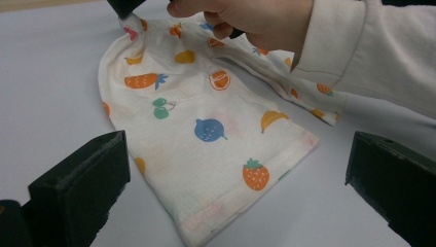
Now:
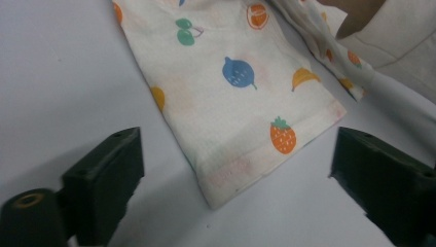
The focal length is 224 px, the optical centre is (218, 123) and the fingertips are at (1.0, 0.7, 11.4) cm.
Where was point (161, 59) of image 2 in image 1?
[142, 134]
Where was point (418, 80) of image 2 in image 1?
[366, 89]
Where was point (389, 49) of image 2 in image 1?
[329, 71]
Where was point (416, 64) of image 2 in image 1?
[357, 77]
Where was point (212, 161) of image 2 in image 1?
[188, 209]
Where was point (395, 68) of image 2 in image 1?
[343, 84]
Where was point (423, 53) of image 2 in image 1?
[356, 67]
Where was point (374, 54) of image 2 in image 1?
[320, 77]
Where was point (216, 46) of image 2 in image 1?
[188, 113]
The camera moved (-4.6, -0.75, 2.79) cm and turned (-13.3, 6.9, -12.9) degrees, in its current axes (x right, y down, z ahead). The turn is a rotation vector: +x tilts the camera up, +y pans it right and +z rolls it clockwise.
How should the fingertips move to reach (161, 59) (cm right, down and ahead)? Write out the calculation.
In image 1: (142, 134)
Lens distortion: small
With the camera's turn undone = (142, 134) rotated by (13.3, -6.9, 12.9) degrees = (114, 59)
Shift in x = 114 − 161 = -47 px
Pixels from centre = 114 − 218 = -104 px
Depth = (focal length × move right − pixels from centre × move ahead) ÷ shift = (224 × (-4.6) − (-104) × 2.79) ÷ (-47) = (-1030.4 − (-290.16)) ÷ (-47) = -740.24 ÷ (-47) = 15.7 cm
Right of the camera = (x − centre x) × depth ÷ focal length = (161 − 218) × 15.7 ÷ 224 = -4.0 cm
Down from the camera = (y − centre y) × depth ÷ focal length = (59 − 123) × 15.7 ÷ 224 = -4.5 cm
Offset = (right, down, depth) − fingertips = (-4.0, -4.5, 15.7) − (1.0, 0.7, 11.4) = (-5.0, -5.2, 4.3) cm
Between the fingers? no
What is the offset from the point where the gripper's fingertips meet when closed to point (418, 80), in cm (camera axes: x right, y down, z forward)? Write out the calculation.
In image 1: (366, 89)
Lens distortion: small
With the camera's turn undone = (366, 89) rotated by (13.3, -6.9, 12.9) degrees = (345, 69)
Shift in x = 345 − 418 = -73 px
Pixels from centre = 345 − 218 = 127 px
Depth = (focal length × move right − pixels from centre × move ahead) ÷ shift = (224 × (-4.6) − 127 × 2.79) ÷ (-73) = (-1030.4 − 354.33) ÷ (-73) = -1384.73 ÷ (-73) = 19.0 cm
Right of the camera ≈ 17.2 cm
Down from the camera ≈ -3.7 cm
Offset = (right, down, depth) − fingertips = (17.2, -3.7, 19.0) − (1.0, 0.7, 11.4) = (16.2, -4.4, 7.6) cm
Between the fingers? no
